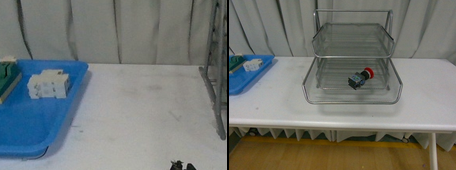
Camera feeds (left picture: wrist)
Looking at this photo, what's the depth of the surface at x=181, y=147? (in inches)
19.7 inches from the camera.
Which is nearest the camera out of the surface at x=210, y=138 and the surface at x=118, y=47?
The surface at x=210, y=138, I think.
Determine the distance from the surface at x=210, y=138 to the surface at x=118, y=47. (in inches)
~12.6 inches
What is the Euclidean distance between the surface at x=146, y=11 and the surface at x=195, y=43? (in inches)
Straight line: 5.3 inches.
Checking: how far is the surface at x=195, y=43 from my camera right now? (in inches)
The camera is 27.9 inches from the surface at x=195, y=43.
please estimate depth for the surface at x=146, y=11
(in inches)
Roughly 27.0 inches.
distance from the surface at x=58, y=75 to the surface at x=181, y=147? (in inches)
12.2 inches or so.
